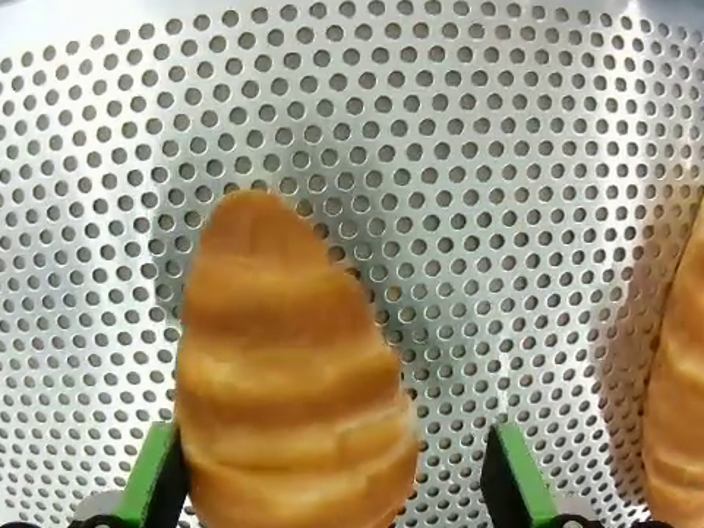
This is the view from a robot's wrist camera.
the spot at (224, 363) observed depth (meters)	0.120
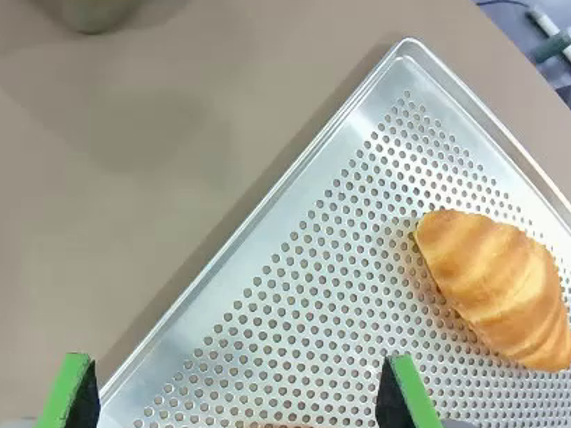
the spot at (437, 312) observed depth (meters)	0.296
